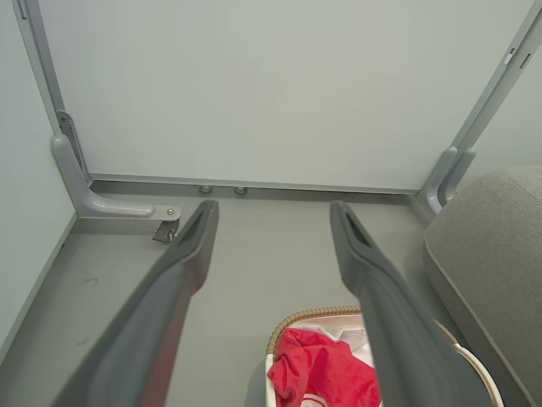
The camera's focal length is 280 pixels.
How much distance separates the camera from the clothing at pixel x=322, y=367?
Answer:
35.4 centimeters.
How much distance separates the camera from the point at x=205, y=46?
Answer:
50.2 centimeters.
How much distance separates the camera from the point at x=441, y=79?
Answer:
61.9 centimeters.
